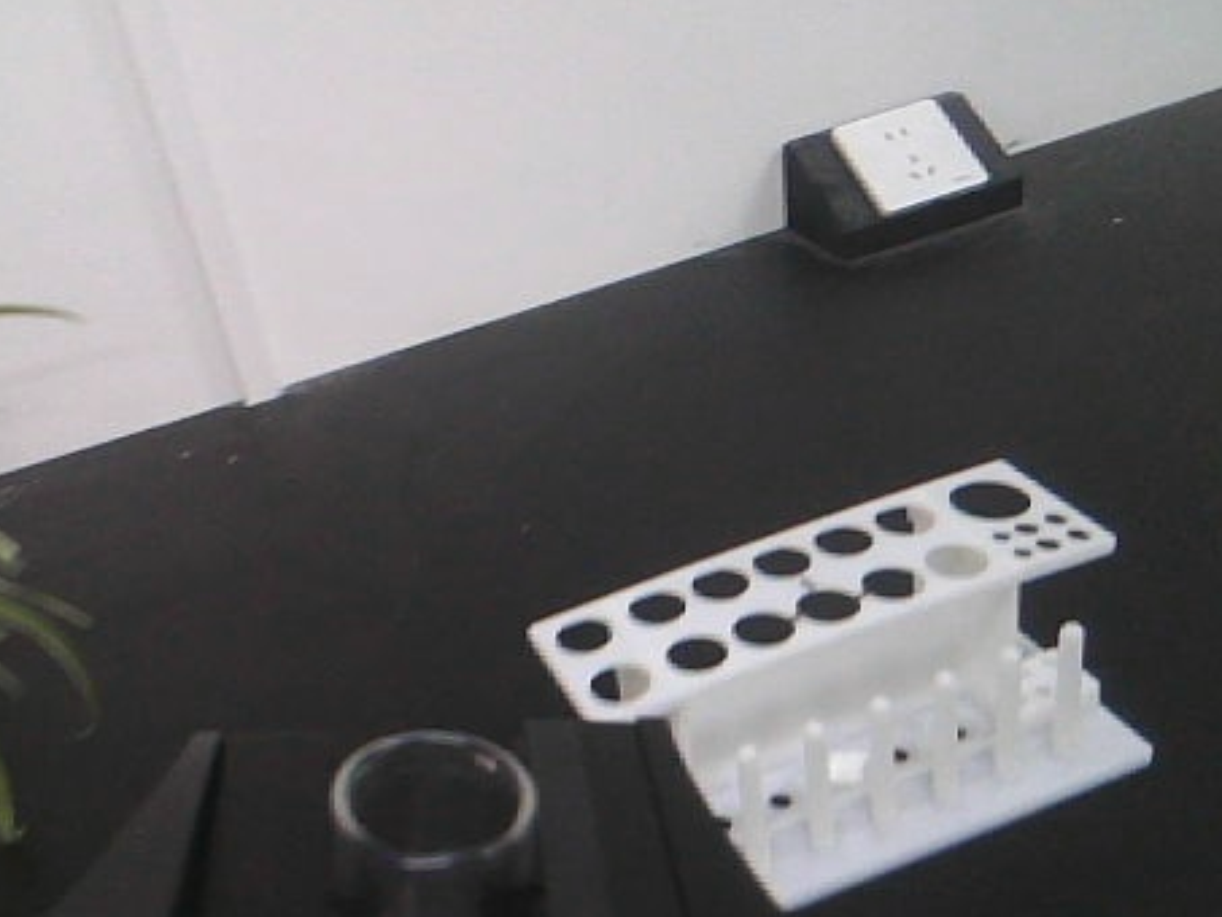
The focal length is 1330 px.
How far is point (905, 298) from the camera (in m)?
0.907
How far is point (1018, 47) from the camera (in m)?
1.029
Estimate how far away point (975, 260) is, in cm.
93.3
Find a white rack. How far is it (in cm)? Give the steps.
Position in the image: (859, 699)
Endpoints: (798, 527), (923, 854)
Size in pixels = sqrt((923 - 798)**2 + (854 - 527)**2) = 350 px
Real size ~ 13.5 cm
Distance from the camera = focal length * real size / size in pixels = 1330 * 13.5 / 350 = 51.3 cm
